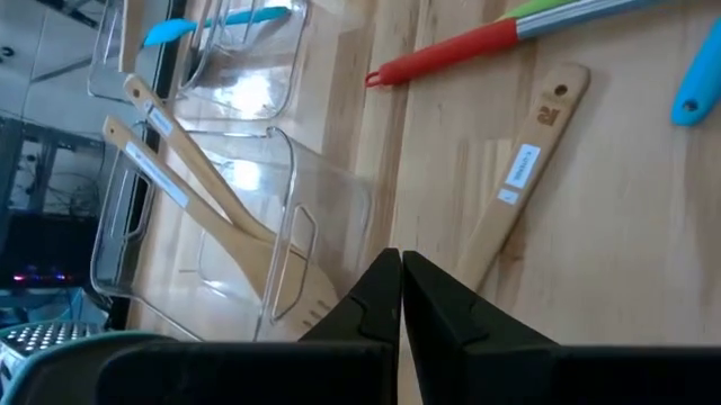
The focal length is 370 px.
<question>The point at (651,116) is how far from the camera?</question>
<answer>around 21.7 centimeters</answer>
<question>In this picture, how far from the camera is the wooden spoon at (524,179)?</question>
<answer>around 24.3 centimeters</answer>
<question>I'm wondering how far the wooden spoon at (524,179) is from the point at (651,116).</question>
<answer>around 8.0 centimeters</answer>
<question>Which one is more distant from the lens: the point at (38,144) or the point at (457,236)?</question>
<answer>the point at (38,144)</answer>
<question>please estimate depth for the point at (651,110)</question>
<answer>around 21.7 centimeters</answer>
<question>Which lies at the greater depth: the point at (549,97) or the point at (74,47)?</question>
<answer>the point at (74,47)</answer>
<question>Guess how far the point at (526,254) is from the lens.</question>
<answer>around 24.3 centimeters</answer>
